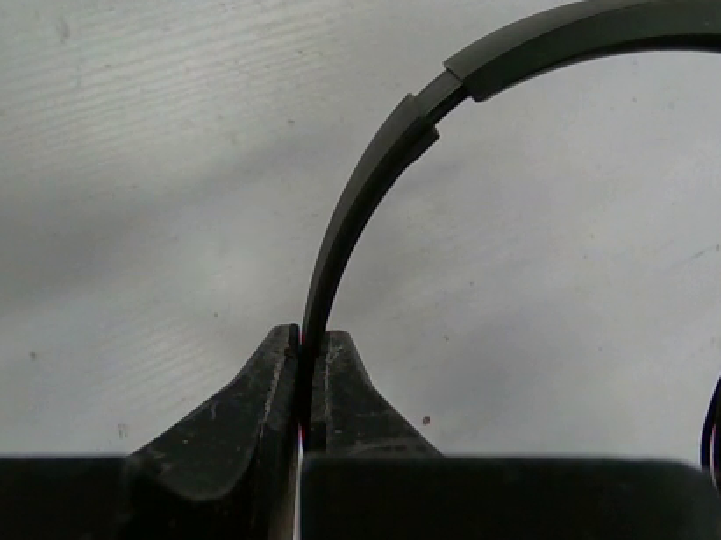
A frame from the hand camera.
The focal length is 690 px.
Give me the range from the camera to point (569, 37).
A: 10.7 cm
B: 17.7 cm
C: 29.4 cm
A
Give me the range from the camera to the thin curved headband at (544, 42).
A: 5.8 cm
B: 10.7 cm
B
Give me the range from the camera to point (451, 127).
A: 46.3 cm
B: 19.9 cm
C: 70.7 cm
D: 30.4 cm
D
Give me the range from the camera to point (306, 32).
A: 13.6 cm
B: 54.5 cm
C: 27.2 cm
D: 109.0 cm
C
